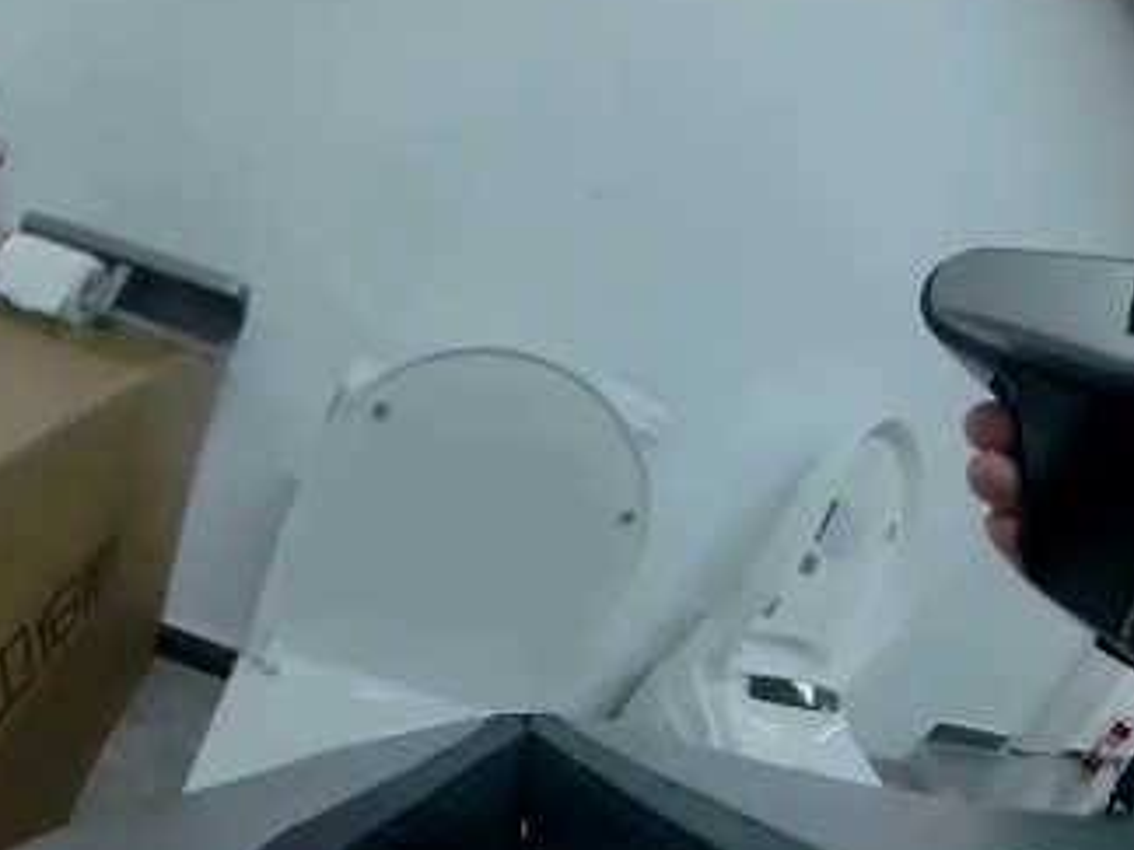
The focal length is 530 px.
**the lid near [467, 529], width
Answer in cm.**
Around 35.1 cm.

